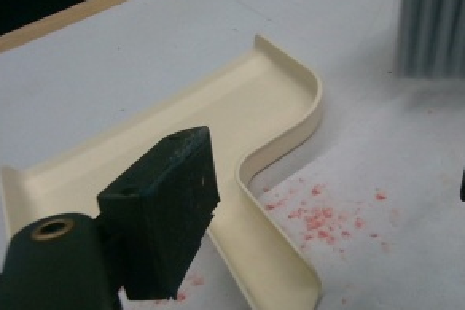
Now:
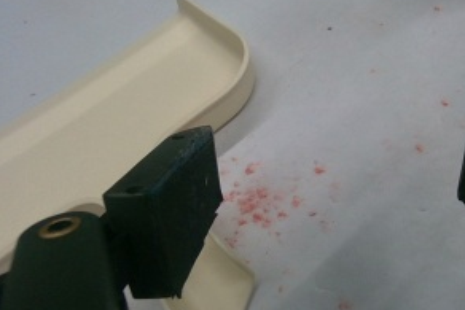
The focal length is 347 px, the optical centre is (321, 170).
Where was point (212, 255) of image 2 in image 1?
[282, 264]
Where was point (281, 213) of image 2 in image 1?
[344, 232]
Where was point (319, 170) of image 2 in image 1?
[380, 197]
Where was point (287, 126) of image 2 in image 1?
[351, 155]
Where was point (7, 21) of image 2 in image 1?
[104, 47]
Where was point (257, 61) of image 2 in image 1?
[325, 96]
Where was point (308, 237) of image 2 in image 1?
[370, 256]
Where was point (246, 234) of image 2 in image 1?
[312, 248]
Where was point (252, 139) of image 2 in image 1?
[318, 163]
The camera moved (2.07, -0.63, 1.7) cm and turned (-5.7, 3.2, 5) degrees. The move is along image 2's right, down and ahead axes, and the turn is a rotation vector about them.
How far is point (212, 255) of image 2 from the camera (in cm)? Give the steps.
In image 1: (282, 264)
Lens distortion: small
Without the rotation = (282, 264) rotated by (5.7, -3.2, -5) degrees = (270, 232)
Parallax in x = 270 - 212 = 58 px
Pixels from centre = 270 - 321 = -51 px
Depth = (focal length · move right - pixels from centre · move ahead) / parallax = (347 · 2.07 - (-51) · 1.7) / 58 = (718.29 - (-86.7)) / 58 = 804.99 / 58 = 13.9 cm
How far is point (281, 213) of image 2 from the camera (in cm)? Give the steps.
In image 1: (344, 232)
Lens distortion: small
Without the rotation = (344, 232) rotated by (5.7, -3.2, -5) degrees = (328, 195)
Parallax in x = 328 - 281 = 47 px
Pixels from centre = 328 - 321 = 7 px
Depth = (focal length · move right - pixels from centre · move ahead) / parallax = (347 · 2.07 - 7 · 1.7) / 47 = (718.29 - 11.9) / 47 = 706.39 / 47 = 15.0 cm
